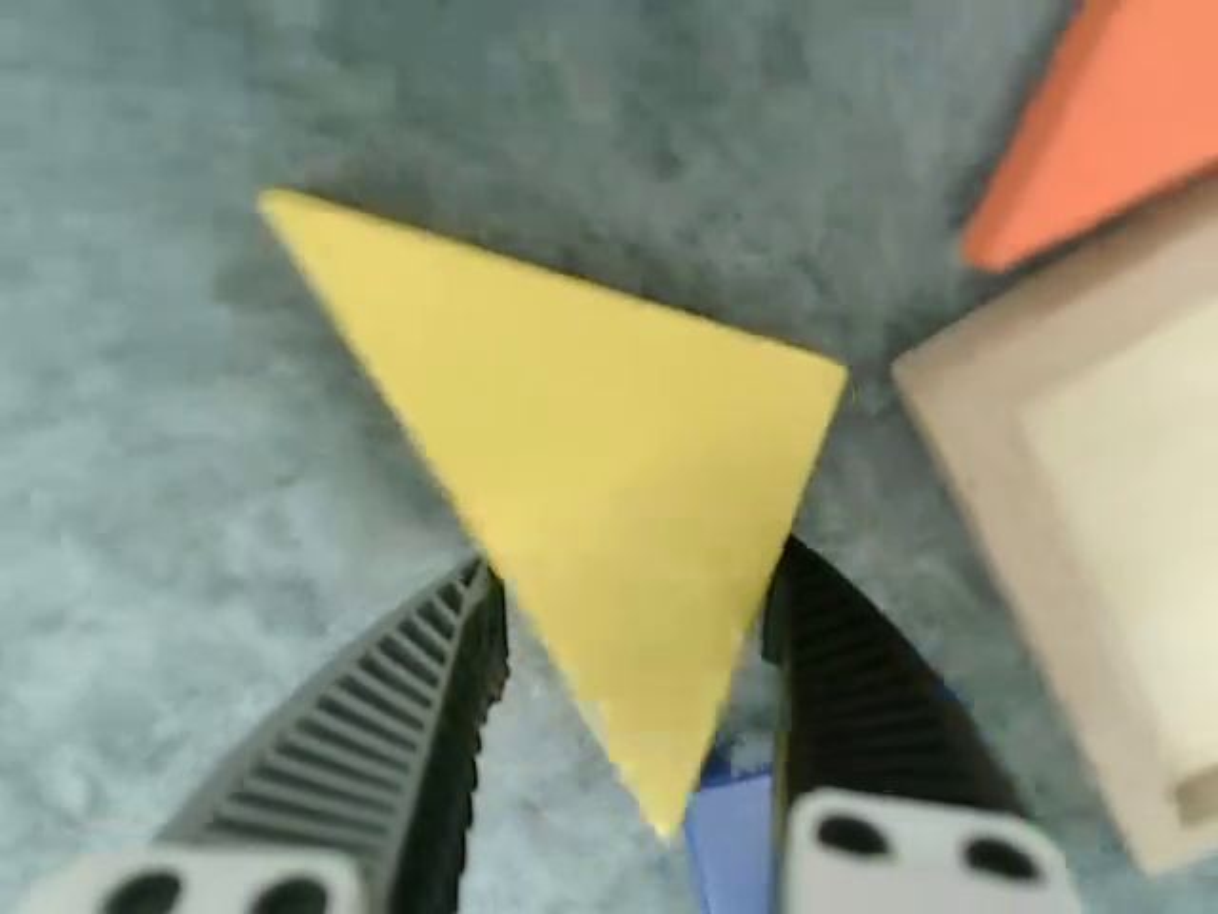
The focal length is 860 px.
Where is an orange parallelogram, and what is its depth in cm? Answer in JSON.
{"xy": [1123, 113], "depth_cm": 10.2}
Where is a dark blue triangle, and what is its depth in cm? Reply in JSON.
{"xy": [733, 838], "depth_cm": 15.7}
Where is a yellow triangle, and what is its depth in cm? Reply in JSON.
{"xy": [571, 448], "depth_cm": 11.3}
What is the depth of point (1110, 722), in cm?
14.8
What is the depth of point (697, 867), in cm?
16.3
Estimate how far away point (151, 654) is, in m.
0.141
